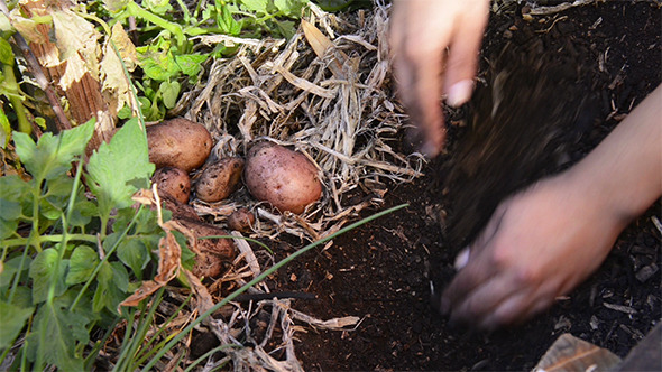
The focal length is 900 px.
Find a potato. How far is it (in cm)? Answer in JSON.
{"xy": [281, 177], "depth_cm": 80.8}
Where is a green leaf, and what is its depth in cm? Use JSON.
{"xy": [119, 168], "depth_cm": 64.8}
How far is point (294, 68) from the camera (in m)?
0.947
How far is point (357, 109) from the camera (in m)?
0.883
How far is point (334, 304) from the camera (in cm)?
75.8
